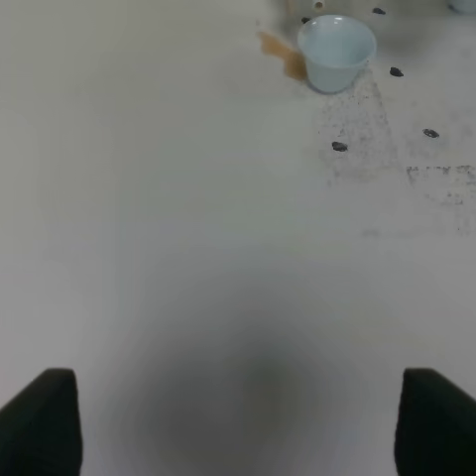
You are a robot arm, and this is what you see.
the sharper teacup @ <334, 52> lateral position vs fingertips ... Right by 8cm
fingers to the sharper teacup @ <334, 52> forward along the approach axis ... 39cm
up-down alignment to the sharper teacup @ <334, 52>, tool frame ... Up by 3cm
